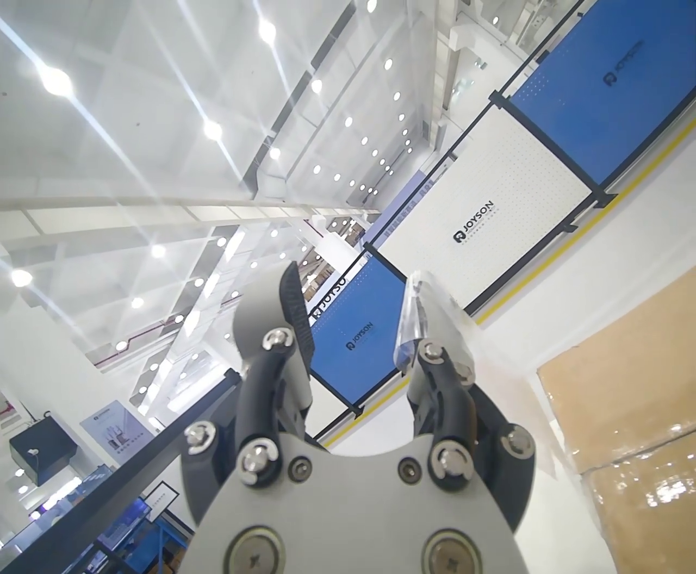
Find the depth of point (596,87). In cm, please. A rough figure will do. Spell it out. -> one hundred sixty centimetres
what is distance of point (296,14) to the camera
In cm, please. A rough figure will do. Spell it out. -> six hundred seventy-eight centimetres
Does point (88,454) appear deeper in the image than point (216,230)? Answer yes or no. -> no
Length of the straight line joining point (325,149) and point (296,14)? In cm, please. A rough figure will do. Spell it out. -> five hundred twenty-four centimetres
Need depth of point (325,149) from the camera. In cm, please. A rough figure will do. Spell it out. -> one thousand one hundred eighty-four centimetres
Find the distance between point (202,29) and the camera. In cm, please. A rough figure will do. Spell it out. -> five hundred fifty-eight centimetres
Guess how far point (408,432) is from the lens. In cm, please. A rough figure will do. Spell it out. -> one hundred eighty-six centimetres
